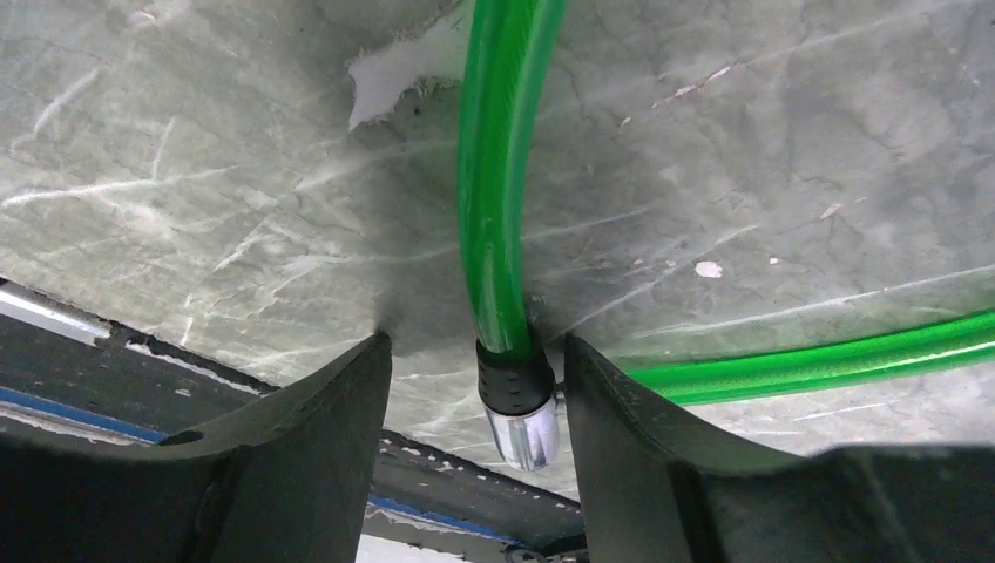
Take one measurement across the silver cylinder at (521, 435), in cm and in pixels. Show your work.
Real span ~ 1.9 cm
Edge pixels: (494, 439), (557, 432)
Span in the image = sqrt((557 - 494)**2 + (439 - 432)**2) = 63 px
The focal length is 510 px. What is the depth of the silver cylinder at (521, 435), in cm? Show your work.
Distance from the camera = focal length * real span / span in the image = 510 * 1.9 / 63 = 15.4 cm
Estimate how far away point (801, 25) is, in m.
0.080
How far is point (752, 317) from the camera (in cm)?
14.1
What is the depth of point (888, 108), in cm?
9.1
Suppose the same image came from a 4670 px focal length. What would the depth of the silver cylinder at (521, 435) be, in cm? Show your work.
Distance from the camera = focal length * real span / span in the image = 4670 * 1.9 / 63 = 140.8 cm
